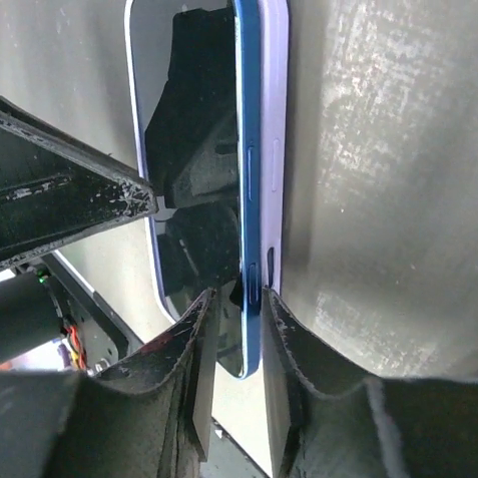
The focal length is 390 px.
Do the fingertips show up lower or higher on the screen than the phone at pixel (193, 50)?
Lower.
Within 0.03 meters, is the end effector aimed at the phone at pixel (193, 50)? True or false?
False.
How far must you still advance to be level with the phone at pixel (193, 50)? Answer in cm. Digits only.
5.5
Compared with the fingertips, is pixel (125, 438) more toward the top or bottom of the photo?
Bottom.
